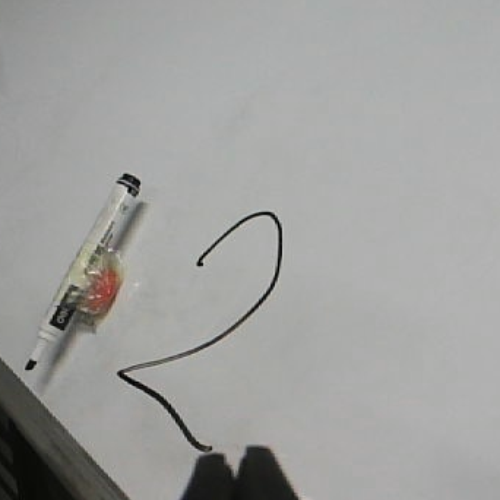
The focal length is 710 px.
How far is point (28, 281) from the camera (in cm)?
51.9
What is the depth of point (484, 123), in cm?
34.0
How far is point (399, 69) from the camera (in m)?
0.388
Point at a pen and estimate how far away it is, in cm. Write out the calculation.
Position in the image: (91, 265)
Endpoints: (71, 267), (114, 291)
Span in the image = sqrt((114 - 71)^2 + (291 - 267)^2) = 49 px
Real span: about 3.0 cm
Distance from the camera = focal length * real span / span in the image = 710 * 3.0 / 49 = 43.5 cm
